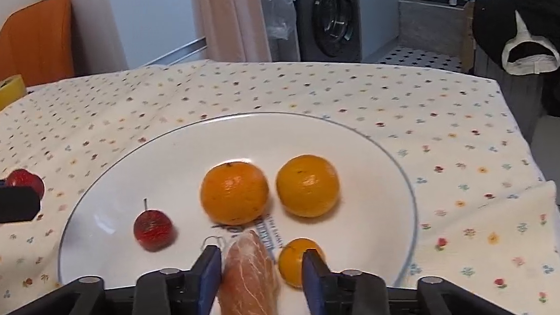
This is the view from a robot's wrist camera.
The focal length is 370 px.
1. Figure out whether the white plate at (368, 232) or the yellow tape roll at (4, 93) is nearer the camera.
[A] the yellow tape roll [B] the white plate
[B]
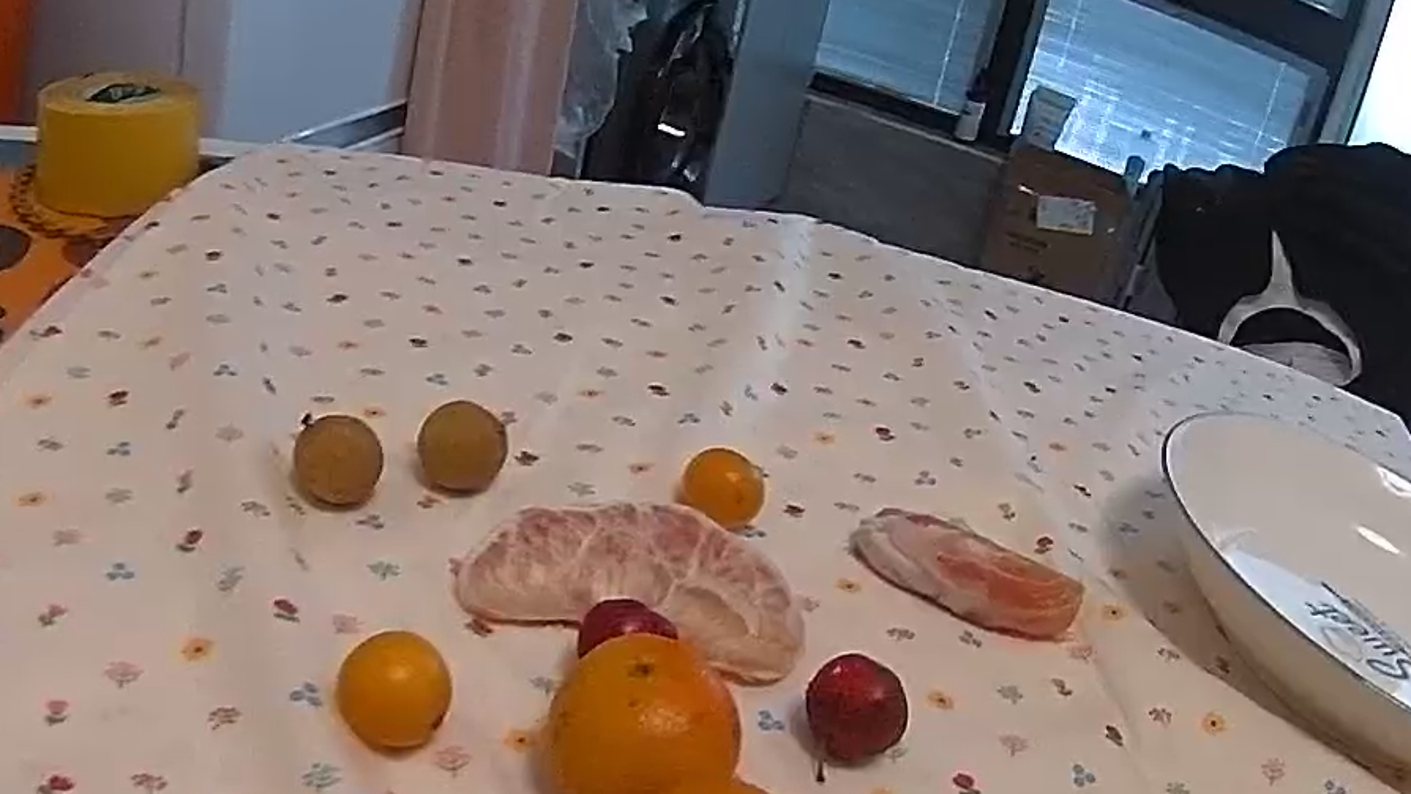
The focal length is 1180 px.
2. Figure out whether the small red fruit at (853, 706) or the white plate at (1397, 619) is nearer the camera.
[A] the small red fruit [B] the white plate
[A]
